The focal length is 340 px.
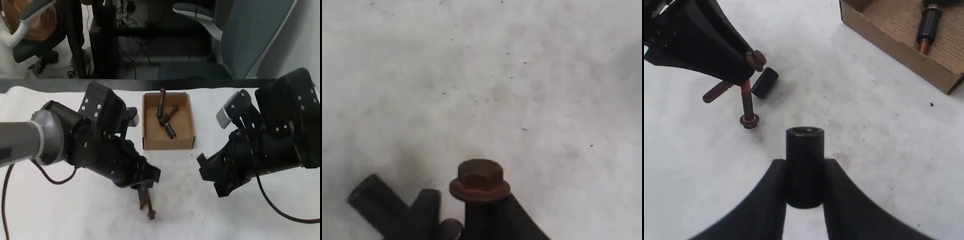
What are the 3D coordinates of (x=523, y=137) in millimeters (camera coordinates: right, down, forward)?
(26, 11, 213)

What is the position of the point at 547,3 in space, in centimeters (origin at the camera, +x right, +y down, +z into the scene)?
(4.5, -8.0, 24.1)

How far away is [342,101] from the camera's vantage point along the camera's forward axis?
6.50 inches

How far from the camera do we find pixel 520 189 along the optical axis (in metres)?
0.206

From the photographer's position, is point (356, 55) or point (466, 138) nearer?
point (356, 55)

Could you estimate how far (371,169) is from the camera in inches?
6.56

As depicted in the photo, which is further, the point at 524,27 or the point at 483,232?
the point at 524,27

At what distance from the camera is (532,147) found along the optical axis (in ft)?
0.706

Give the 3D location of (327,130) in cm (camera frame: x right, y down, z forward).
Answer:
(-7.3, 0.5, 16.0)

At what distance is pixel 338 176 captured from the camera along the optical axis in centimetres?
15.9

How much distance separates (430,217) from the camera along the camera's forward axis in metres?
0.094

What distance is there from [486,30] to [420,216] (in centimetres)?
14.6

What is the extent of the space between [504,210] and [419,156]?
0.089 metres

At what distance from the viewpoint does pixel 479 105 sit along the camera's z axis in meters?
0.201

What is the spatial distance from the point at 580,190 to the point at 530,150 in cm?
4.5

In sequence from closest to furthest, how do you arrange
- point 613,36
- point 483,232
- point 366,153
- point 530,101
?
1. point 483,232
2. point 366,153
3. point 530,101
4. point 613,36

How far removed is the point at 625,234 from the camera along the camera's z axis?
0.791 ft

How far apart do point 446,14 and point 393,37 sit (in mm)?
36

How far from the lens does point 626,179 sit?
0.250 meters

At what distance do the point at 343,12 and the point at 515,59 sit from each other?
0.342 ft

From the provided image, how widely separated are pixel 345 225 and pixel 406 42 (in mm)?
98

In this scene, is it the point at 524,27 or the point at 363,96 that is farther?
the point at 524,27

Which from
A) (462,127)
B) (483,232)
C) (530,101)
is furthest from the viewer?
(530,101)
